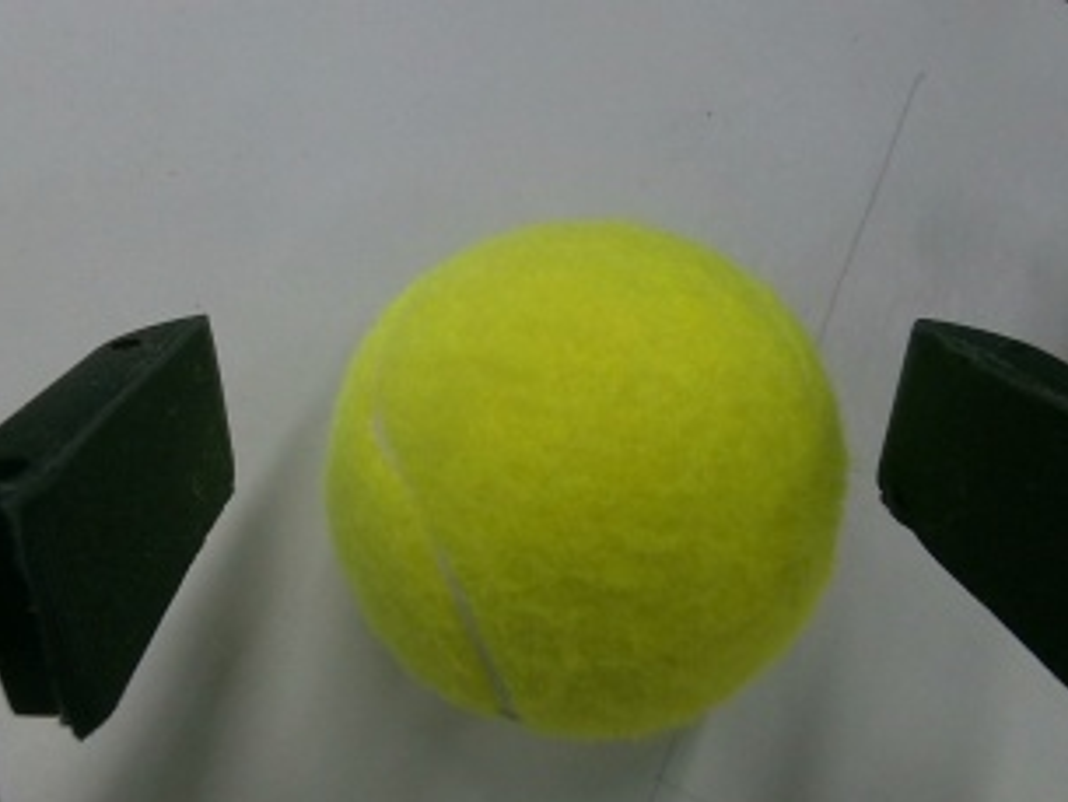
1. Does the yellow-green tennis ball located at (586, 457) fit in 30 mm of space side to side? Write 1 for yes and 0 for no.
0
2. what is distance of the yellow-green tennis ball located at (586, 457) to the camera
Approx. 2.8 in.
